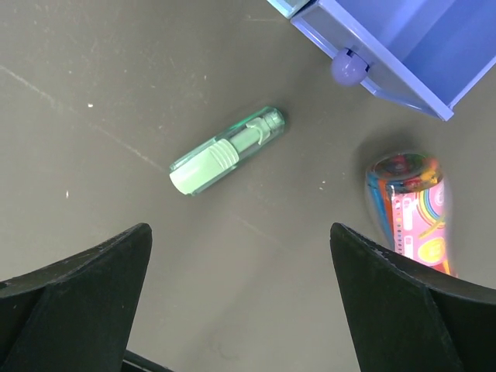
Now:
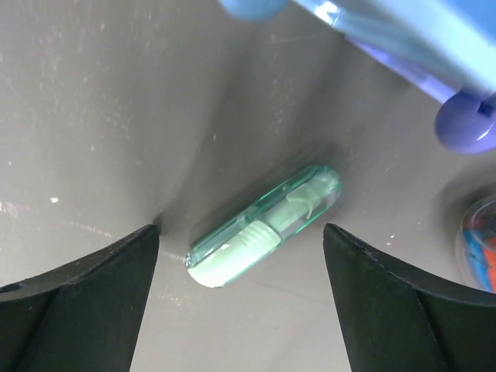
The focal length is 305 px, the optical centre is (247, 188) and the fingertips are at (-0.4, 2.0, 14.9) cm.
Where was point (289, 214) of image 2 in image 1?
[246, 137]
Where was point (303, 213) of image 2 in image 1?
[256, 139]
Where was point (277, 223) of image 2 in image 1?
[237, 143]
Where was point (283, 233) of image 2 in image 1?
[241, 154]
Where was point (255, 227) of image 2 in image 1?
[222, 144]
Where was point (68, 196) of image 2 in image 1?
[100, 104]
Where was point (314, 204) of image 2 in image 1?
[264, 133]
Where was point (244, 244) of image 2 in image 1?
[213, 156]
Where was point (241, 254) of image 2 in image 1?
[209, 165]
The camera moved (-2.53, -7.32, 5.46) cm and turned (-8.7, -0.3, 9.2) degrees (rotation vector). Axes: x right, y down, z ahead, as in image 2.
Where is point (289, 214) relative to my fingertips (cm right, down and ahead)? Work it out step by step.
Same point in image 1: (246, 137)
Lens distortion: small
With the camera's turn undone = (246, 137) rotated by (8.7, 0.3, -9.2) degrees = (235, 89)
Shift in y = 89 − 214 = -125 px
Pixels from centre = 89 − 188 = -99 px
Depth = (focal length × move down − pixels from centre × move ahead) ÷ shift = (305 × (-7.32) − (-99) × 5.46) ÷ (-125) = (-2232.6 − (-540.54)) ÷ (-125) = -1692.06 ÷ (-125) = 13.5 cm
Right of the camera = (x − centre x) × depth ÷ focal length = (289 − 247) × 13.5 ÷ 305 = 1.9 cm
Down from the camera = (y − centre y) × depth ÷ focal length = (214 − 188) × 13.5 ÷ 305 = 1.2 cm
From the fingertips = (right, down, depth) − fingertips = (1.9, 1.2, 13.5) − (-0.4, 2.0, 14.9) = (2.3, -0.8, -1.4) cm
Between the fingers? maybe
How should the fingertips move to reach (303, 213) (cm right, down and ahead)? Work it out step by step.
Same point in image 1: (256, 139)
Lens distortion: small
With the camera's turn undone = (256, 139) rotated by (8.7, 0.3, -9.2) degrees = (246, 89)
Shift in y = 89 − 213 = -124 px
Pixels from centre = 89 − 188 = -99 px
Depth = (focal length × move down − pixels from centre × move ahead) ÷ shift = (305 × (-7.32) − (-99) × 5.46) ÷ (-124) = (-2232.6 − (-540.54)) ÷ (-124) = -1692.06 ÷ (-124) = 13.6 cm
Right of the camera = (x − centre x) × depth ÷ focal length = (303 − 247) × 13.6 ÷ 305 = 2.5 cm
Down from the camera = (y − centre y) × depth ÷ focal length = (213 − 188) × 13.6 ÷ 305 = 1.1 cm
From the fingertips = (right, down, depth) − fingertips = (2.5, 1.1, 13.6) − (-0.4, 2.0, 14.9) = (2.9, -0.9, -1.3) cm
Between the fingers? maybe
